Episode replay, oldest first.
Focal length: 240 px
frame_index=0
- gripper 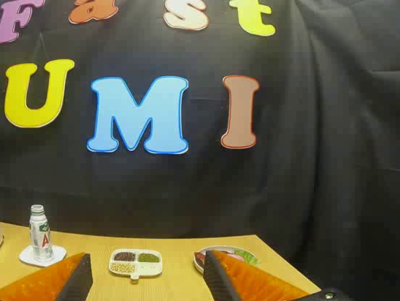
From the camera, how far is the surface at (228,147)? 89.5 centimetres, roughly.
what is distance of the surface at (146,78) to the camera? Maybe 84.1 centimetres.
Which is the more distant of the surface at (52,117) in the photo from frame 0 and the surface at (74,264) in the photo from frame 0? That would be the surface at (52,117) in the photo from frame 0.
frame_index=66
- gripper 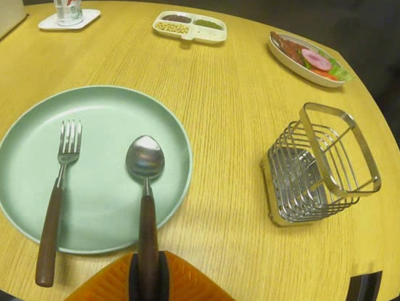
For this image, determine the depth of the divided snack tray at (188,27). The camera is 44.5 centimetres from the divided snack tray at (188,27).
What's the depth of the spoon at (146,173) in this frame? Close to 22.5 centimetres.
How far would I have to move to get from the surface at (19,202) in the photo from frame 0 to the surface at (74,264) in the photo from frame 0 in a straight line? It's about 89.5 centimetres.
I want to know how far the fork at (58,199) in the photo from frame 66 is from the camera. It's 17.5 centimetres away.
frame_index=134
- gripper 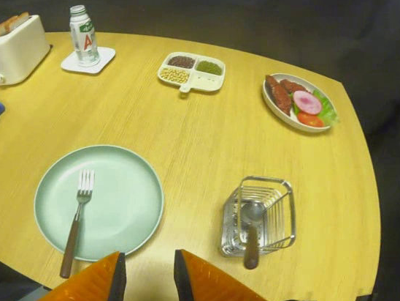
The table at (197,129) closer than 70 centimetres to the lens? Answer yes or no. yes
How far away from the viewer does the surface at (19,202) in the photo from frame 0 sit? 72.5 centimetres.
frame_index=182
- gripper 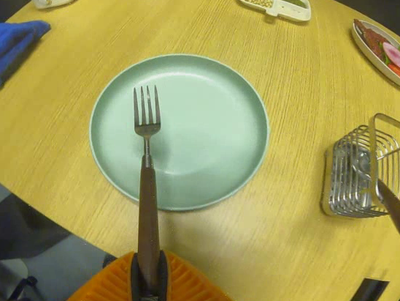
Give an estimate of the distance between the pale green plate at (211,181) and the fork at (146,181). Around 10.1 centimetres.
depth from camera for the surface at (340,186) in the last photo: The depth is 22.9 centimetres.
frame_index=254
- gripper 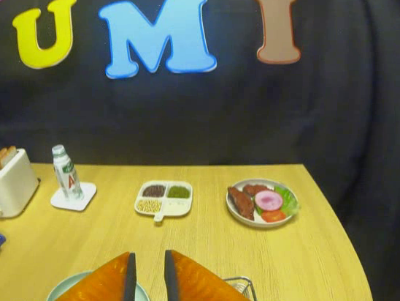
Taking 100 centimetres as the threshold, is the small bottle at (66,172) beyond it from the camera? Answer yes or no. no
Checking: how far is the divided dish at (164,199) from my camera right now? Somewhere near 65.5 centimetres.
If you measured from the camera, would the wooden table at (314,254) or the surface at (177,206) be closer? Closer: the wooden table at (314,254)
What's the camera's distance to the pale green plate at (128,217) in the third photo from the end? I'd estimate 33.6 centimetres.
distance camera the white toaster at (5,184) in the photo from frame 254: It's 50.7 centimetres away.
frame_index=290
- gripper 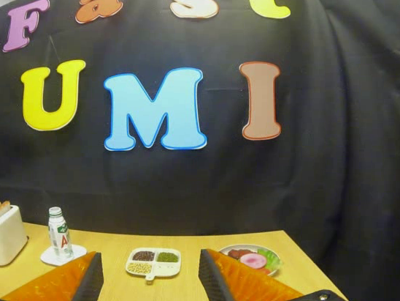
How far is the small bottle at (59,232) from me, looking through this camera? Approximately 55.7 centimetres.
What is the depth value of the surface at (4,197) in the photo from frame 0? It's roughly 71.1 centimetres from the lens.
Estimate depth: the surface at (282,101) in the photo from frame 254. It's roughly 74.7 centimetres from the lens.
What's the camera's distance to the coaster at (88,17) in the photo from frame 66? Close to 43.9 centimetres.
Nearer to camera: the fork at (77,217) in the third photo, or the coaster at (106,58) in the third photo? The fork, it seems.
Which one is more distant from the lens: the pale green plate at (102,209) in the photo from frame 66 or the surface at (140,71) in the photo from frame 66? The surface at (140,71) in the photo from frame 66 is deeper.
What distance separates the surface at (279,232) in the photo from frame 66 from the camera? The depth is 23.4 centimetres.
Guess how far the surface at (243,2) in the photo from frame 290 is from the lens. Close to 83.6 centimetres.
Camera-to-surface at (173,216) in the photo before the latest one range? 60.5 centimetres or so.
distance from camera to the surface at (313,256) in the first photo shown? Around 86.8 centimetres.
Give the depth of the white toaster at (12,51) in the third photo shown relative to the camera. 41.4 centimetres, roughly.
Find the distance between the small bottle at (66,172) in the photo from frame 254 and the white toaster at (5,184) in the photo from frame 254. They're about 19.8 centimetres apart.
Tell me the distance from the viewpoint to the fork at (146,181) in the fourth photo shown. 17.5 centimetres, roughly.
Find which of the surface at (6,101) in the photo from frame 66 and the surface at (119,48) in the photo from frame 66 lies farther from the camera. Farther: the surface at (119,48) in the photo from frame 66
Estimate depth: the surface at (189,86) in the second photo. Estimated at 34.4 centimetres.
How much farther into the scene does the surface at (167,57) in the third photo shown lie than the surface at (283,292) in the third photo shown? My estimate is 30.2 centimetres.
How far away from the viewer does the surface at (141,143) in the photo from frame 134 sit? That's 42.8 centimetres.
